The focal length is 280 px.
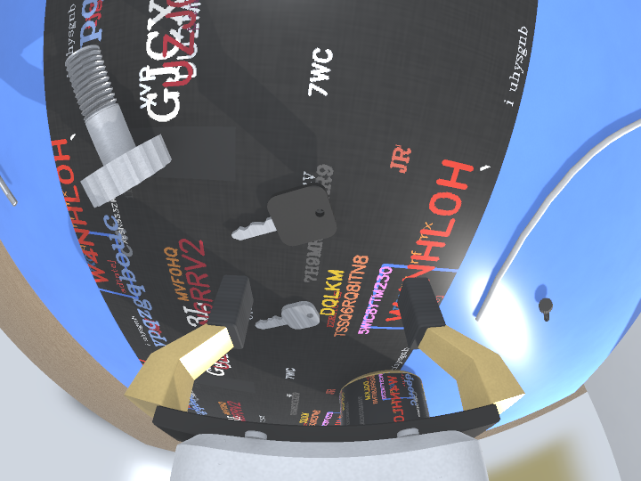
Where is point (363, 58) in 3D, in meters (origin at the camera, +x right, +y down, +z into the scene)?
(0.016, -0.067, 0.086)

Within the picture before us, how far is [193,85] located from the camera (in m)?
0.091

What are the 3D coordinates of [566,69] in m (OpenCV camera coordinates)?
(0.118, -0.082, 0.077)

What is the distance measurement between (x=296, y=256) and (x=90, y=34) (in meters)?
0.153

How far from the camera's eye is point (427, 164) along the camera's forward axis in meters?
0.110

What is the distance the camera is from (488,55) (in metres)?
0.081

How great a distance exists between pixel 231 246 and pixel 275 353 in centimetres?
9.5

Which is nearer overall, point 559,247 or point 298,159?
point 298,159

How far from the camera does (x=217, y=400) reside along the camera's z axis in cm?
24.7

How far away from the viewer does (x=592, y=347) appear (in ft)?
0.764

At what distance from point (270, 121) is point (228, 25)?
4.3 cm

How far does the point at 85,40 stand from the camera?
0.230ft

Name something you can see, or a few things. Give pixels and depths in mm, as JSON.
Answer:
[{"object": "bolt", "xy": [109, 132], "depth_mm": 76}, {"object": "key", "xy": [296, 216], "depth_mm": 120}]

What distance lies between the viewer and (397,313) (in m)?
0.162

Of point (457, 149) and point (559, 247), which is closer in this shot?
point (457, 149)

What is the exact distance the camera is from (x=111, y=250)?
0.137m

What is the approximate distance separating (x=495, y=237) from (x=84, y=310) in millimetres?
312
